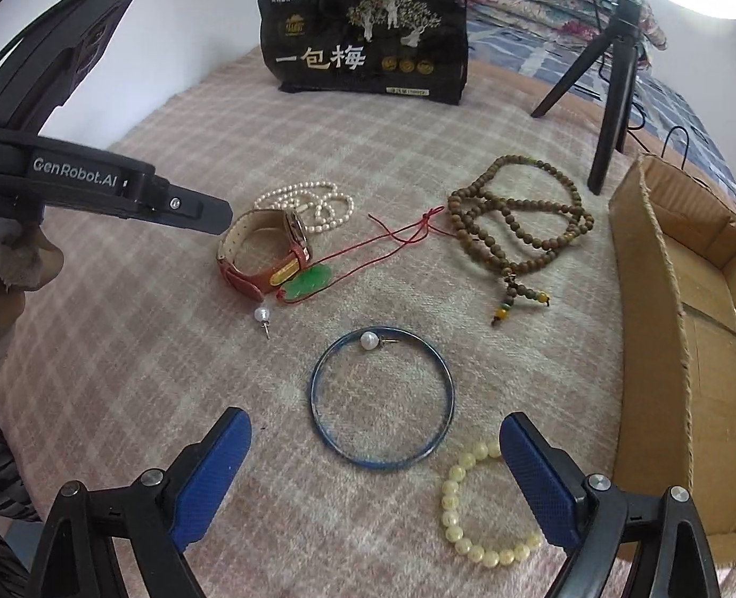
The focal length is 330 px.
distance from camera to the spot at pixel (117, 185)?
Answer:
8.3cm, roughly.
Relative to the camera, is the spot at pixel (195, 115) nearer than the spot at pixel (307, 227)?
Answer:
no
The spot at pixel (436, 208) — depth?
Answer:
Roughly 20.9cm from the viewpoint.
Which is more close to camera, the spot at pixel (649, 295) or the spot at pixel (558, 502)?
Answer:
It's the spot at pixel (558, 502).
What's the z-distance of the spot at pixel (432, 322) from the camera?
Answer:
16.8cm, roughly.
